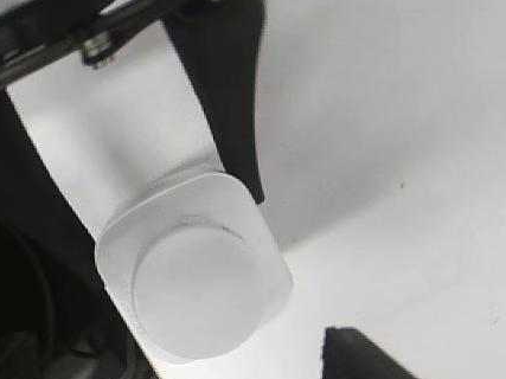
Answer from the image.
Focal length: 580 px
Prompt: If I'm looking through this camera, how far away is the cap at (197,284)?
[1] 169 mm
[2] 324 mm
[3] 622 mm
[4] 88 mm
Response: 1

Prompt: Quick one: lateral offset from the jaws to the cap at (197,284)?
Response: right by 5 mm

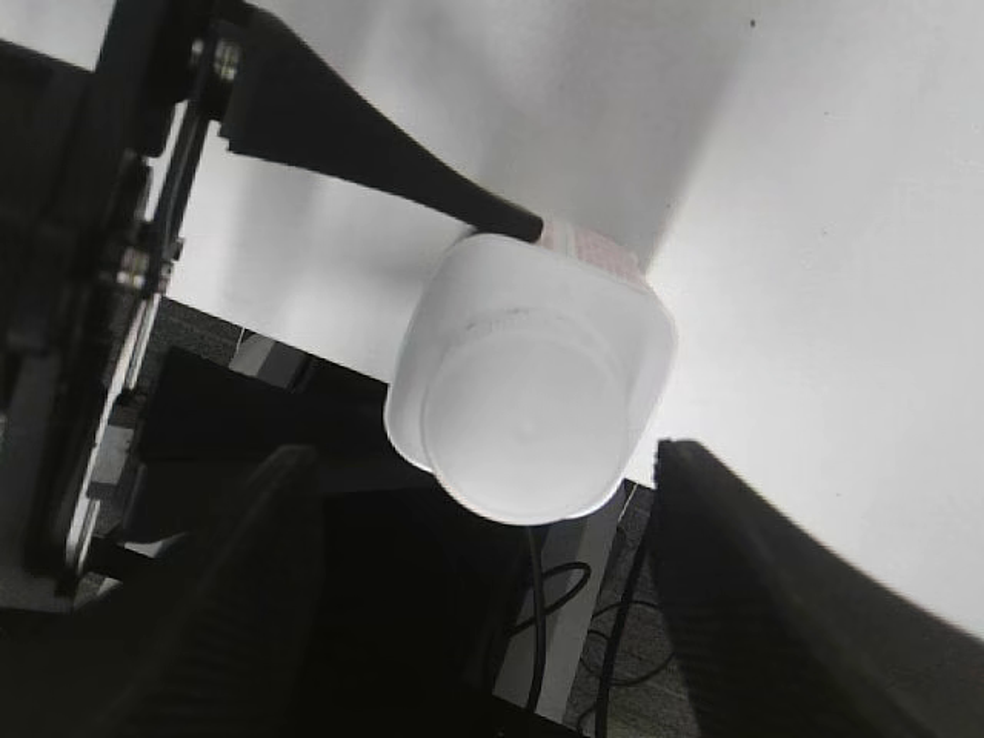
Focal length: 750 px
Prompt: If I'm looking through this camera, how far away is the cap at (529,406)?
[1] 140 mm
[2] 98 mm
[3] 68 mm
Response: 1

Prompt: Quick one: lateral offset from the jaws to the cap at (529,406)?
Response: right by 8 mm

